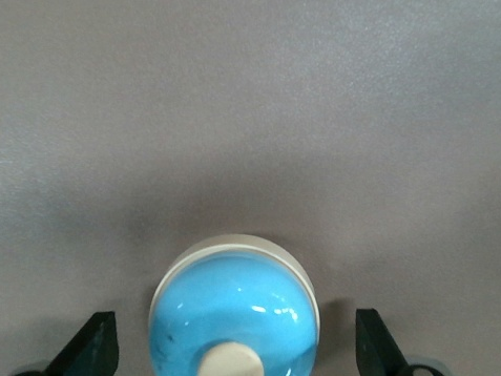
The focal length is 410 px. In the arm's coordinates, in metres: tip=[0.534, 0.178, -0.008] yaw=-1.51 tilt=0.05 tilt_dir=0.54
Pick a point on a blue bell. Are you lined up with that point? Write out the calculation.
Blue bell: at (234, 327)
Spot straight below the gripper: (236, 317)
Gap right in the picture ≈ 0.003 m
Gap up in the picture ≈ 0.018 m (as if seen from straight overhead; perspective puts the point's pixel below the landing spot)
Picture right, in the arm's axes = (cos(yaw), sin(yaw)) = (cos(-1.51), sin(-1.51)) = (0.061, -0.998)
Picture up, in the arm's axes = (-sin(yaw), cos(yaw)) = (0.998, 0.061)
Move = gap right * picture right + gap up * picture up = 0.003 * (0.061, -0.998) + 0.018 * (0.998, 0.061) = (0.018, -0.002) m
Goal = tip + move = (0.534, 0.178) + (0.018, -0.002) = (0.552, 0.176) m
Distance to move = sqrt(0.018^2 + (-0.002)^2) = 0.018 m
Lined up (within 0.02 m)? 0.018 < 0.02, so yes
